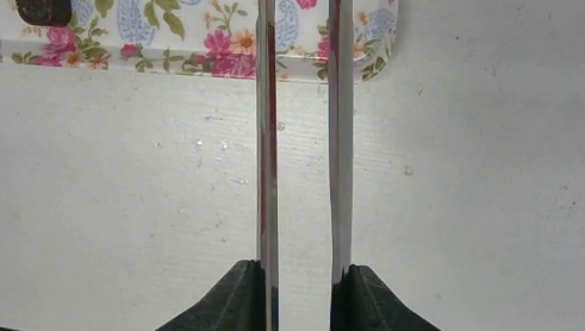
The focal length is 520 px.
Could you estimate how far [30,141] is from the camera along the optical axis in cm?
34.9

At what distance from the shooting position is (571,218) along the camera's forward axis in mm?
286

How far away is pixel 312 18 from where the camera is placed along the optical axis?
0.915 feet

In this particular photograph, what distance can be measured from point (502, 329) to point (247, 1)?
0.251 m

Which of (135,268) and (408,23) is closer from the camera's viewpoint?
(408,23)

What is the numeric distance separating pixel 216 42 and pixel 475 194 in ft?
0.559

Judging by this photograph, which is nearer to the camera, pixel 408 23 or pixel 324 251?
pixel 408 23

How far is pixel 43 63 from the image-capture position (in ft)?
1.009

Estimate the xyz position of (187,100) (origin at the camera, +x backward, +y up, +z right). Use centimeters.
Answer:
(-31.4, 3.8, -6.2)

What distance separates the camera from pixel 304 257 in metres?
0.334

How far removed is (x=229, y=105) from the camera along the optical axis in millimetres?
309

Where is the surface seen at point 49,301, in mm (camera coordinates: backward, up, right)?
(-397, -106, -187)

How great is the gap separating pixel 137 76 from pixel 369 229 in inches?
6.58

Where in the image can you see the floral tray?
(156, 57)

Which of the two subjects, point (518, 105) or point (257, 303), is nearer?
point (257, 303)

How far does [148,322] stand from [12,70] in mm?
195

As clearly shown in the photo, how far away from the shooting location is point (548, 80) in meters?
0.265

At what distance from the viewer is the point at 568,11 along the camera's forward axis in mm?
252
